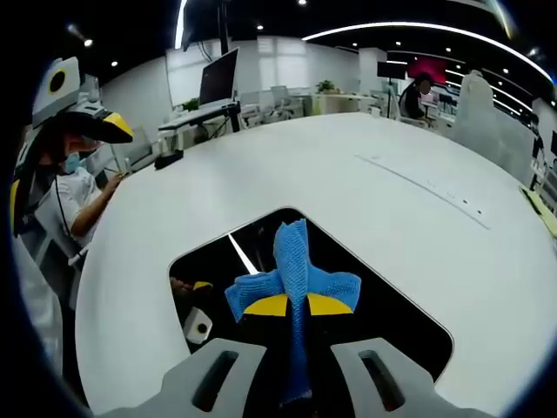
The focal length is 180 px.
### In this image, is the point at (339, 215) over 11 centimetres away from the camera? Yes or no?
Yes.

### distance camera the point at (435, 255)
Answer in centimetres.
Approximately 14 centimetres.

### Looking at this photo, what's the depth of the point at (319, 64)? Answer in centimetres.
Approximately 404 centimetres.

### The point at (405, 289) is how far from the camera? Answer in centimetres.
Approximately 12 centimetres.

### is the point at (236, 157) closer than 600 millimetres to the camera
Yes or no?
Yes.

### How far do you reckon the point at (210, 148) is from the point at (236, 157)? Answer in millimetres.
Approximately 169 millimetres.

